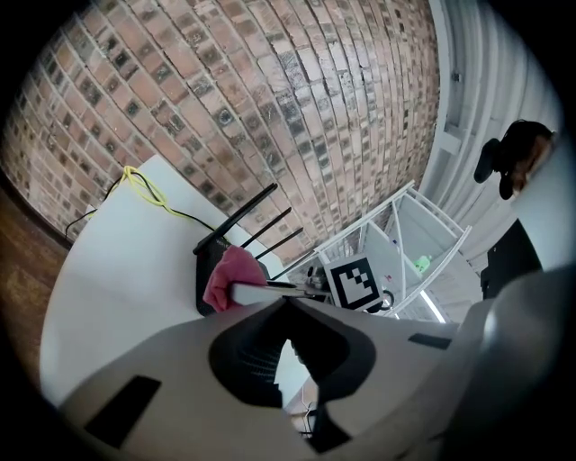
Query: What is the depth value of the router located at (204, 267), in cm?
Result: The depth of the router located at (204, 267) is 22.8 cm.
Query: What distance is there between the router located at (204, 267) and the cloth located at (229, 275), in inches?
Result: Taking depth into account, the router located at (204, 267) and the cloth located at (229, 275) are 3.9 in apart.
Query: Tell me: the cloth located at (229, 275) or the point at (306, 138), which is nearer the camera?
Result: In the comparison between the cloth located at (229, 275) and the point at (306, 138), the closer to the camera is the cloth located at (229, 275).
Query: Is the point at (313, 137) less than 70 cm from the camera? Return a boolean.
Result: true
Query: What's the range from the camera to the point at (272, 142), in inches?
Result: The point at (272, 142) sits 16.1 in from the camera.
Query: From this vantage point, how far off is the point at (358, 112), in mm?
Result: The point at (358, 112) has a depth from the camera of 421 mm.
